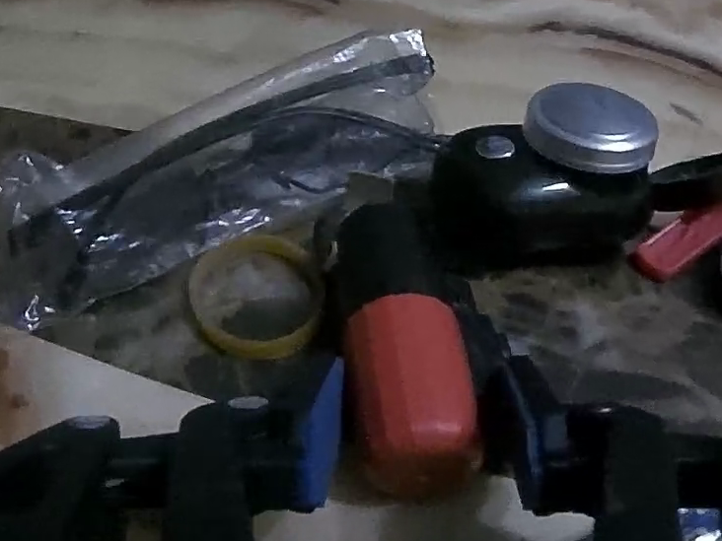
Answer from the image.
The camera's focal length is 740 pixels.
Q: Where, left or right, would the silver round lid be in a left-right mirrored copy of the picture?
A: Left
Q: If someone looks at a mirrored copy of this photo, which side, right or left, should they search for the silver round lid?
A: Left
